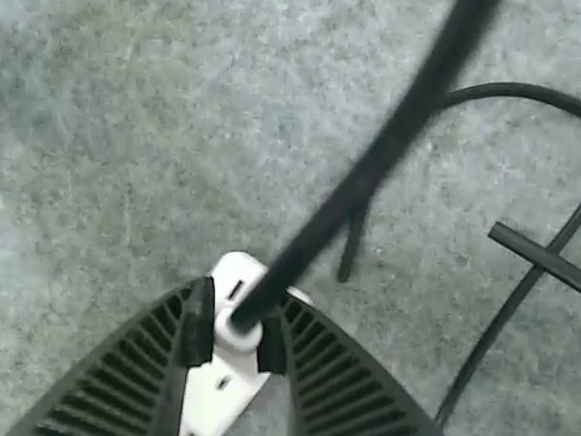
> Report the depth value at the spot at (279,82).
~187 millimetres
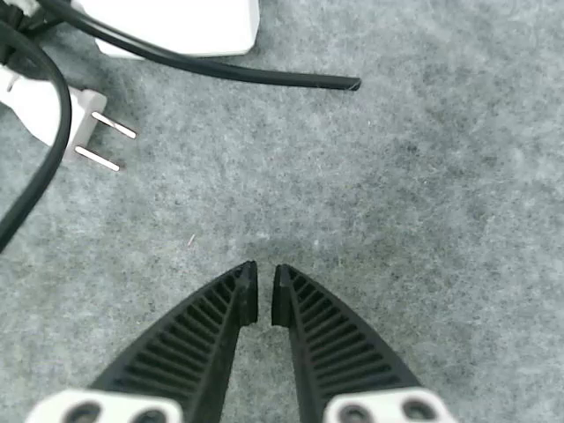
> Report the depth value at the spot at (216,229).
~139 millimetres
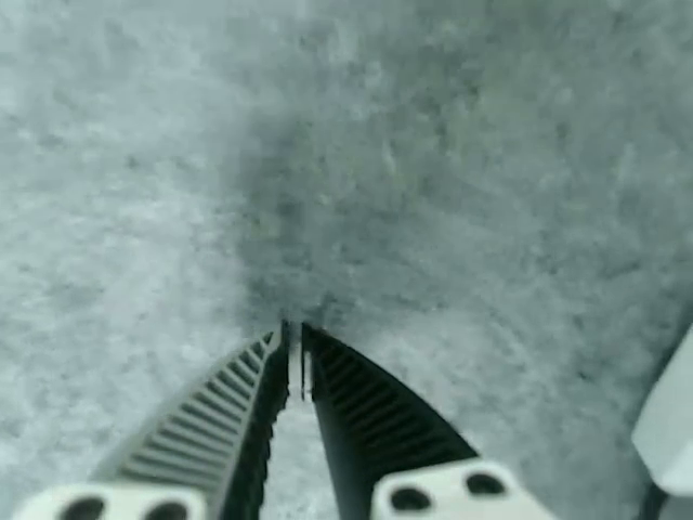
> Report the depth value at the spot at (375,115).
~104 millimetres
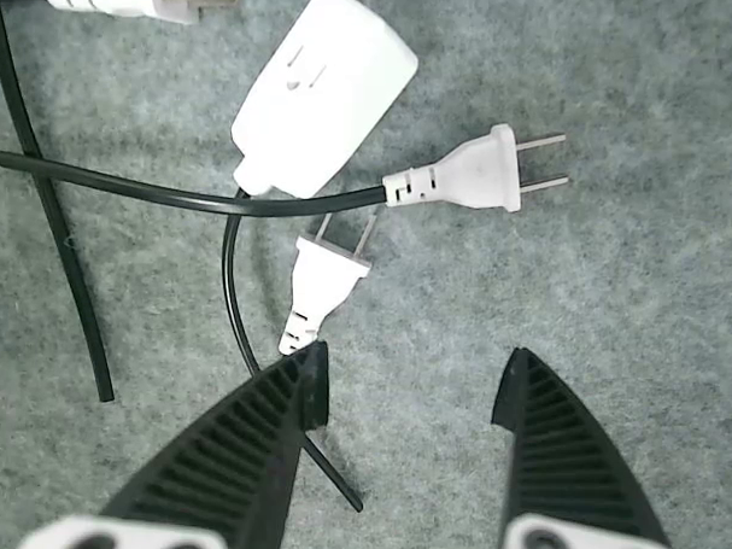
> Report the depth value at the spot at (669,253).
~170 millimetres
